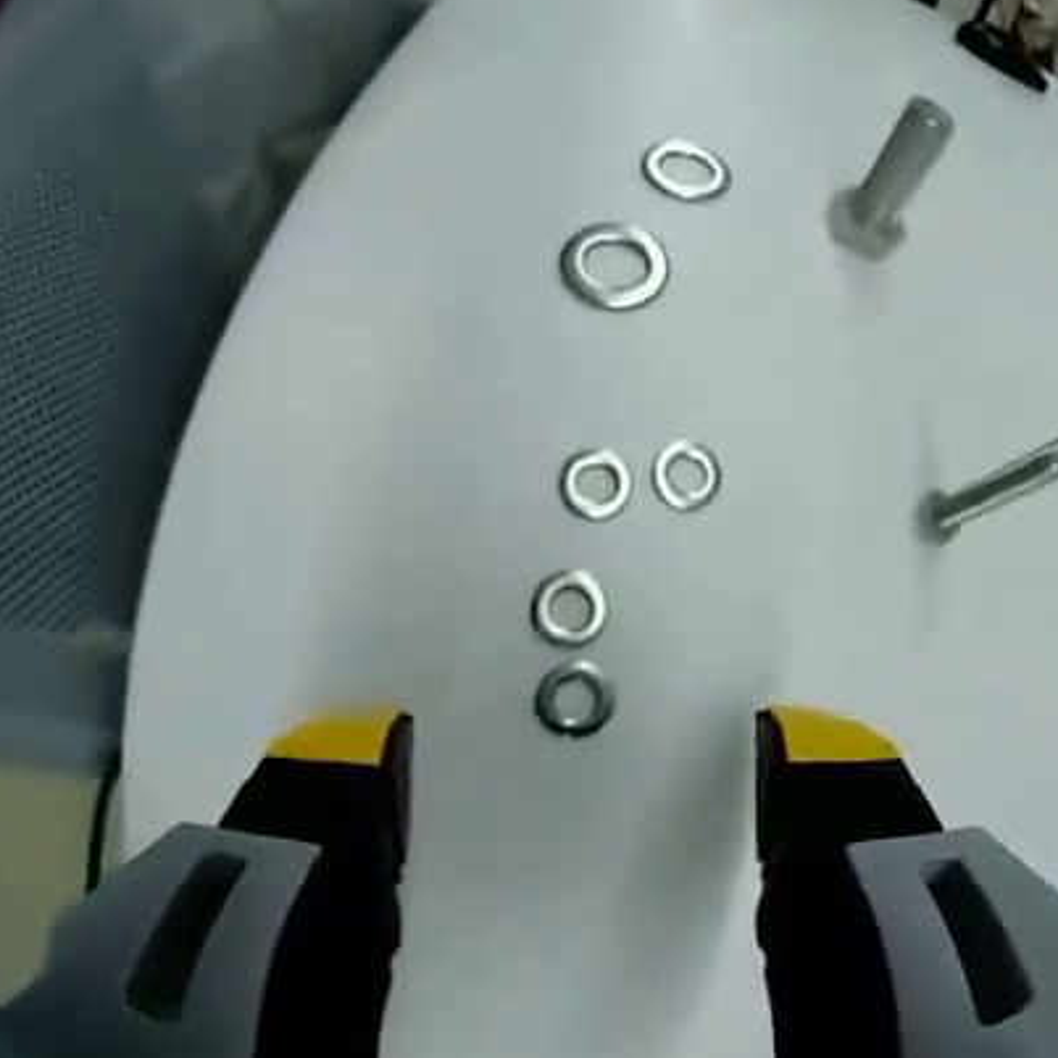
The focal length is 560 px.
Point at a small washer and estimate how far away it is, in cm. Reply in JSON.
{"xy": [606, 232], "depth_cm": 17.6}
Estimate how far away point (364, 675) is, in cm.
13.1
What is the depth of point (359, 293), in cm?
16.9
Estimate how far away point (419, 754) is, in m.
0.12
